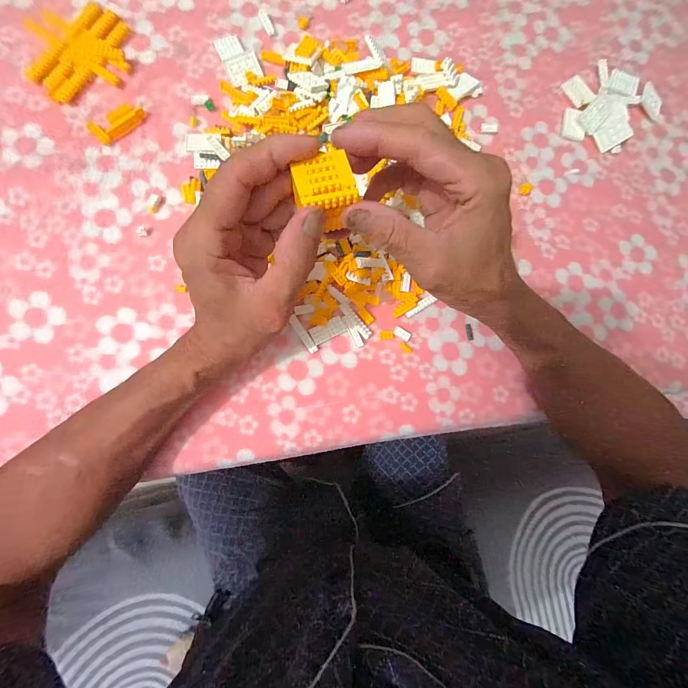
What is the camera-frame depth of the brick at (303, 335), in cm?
28.8
